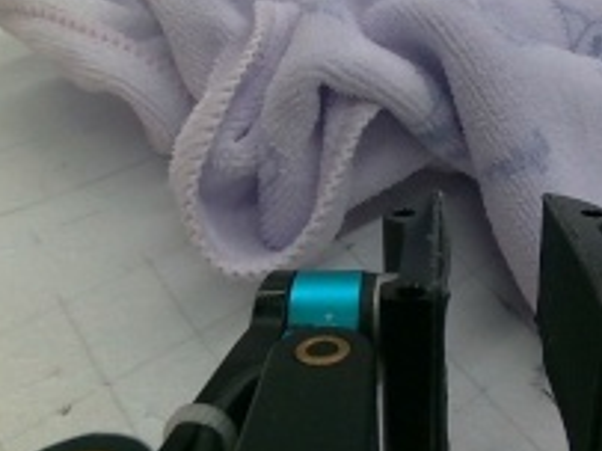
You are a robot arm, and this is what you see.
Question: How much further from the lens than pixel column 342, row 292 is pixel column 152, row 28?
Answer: Something like 8.8 cm.

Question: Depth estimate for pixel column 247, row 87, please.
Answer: 14.4 cm from the camera.

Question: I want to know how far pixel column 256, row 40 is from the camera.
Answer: Approximately 14.6 cm.

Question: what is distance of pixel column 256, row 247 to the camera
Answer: Looks like 15.0 cm.

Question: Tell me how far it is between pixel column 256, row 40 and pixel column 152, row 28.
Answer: About 3.8 cm apart.

